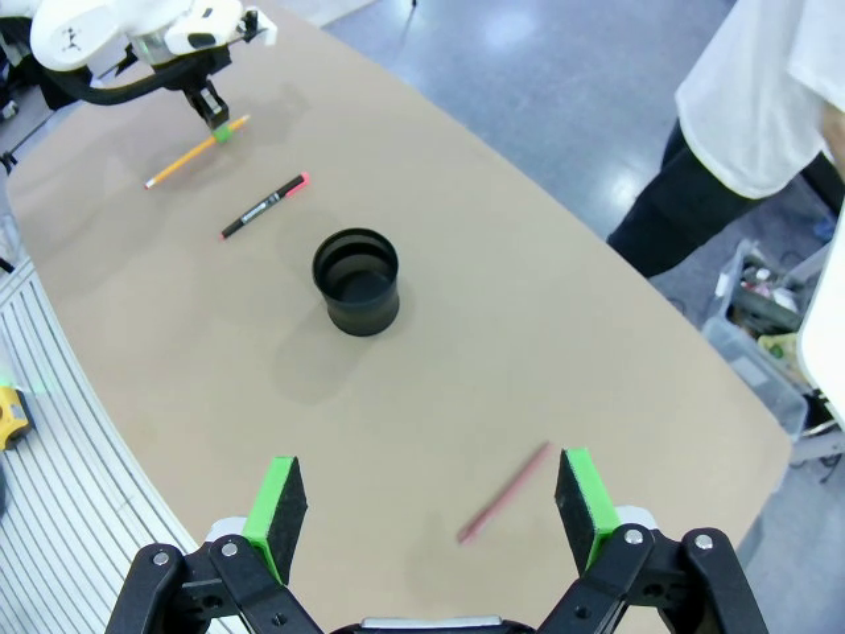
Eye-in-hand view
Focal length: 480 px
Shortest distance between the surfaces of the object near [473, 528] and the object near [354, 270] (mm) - 205 mm
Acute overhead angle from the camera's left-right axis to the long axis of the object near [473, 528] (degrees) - 46 degrees
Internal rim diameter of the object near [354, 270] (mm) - 75 mm
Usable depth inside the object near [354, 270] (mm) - 80 mm
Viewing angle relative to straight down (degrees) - 20 degrees
